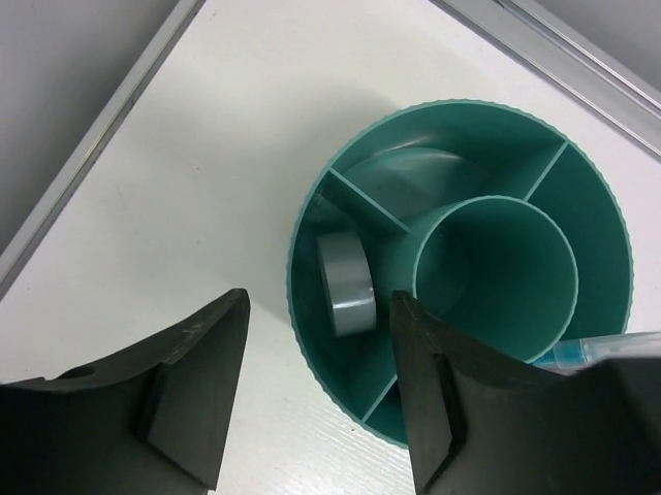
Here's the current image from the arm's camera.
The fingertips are 10.8 centimetres off the table.
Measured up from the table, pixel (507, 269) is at 7.3 centimetres.
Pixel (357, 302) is 7.8 centimetres above the table.
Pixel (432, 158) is 2.8 centimetres above the table.
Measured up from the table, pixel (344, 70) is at 0.0 centimetres.
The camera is 25.7 centimetres above the table.
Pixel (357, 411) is 8.9 centimetres above the table.
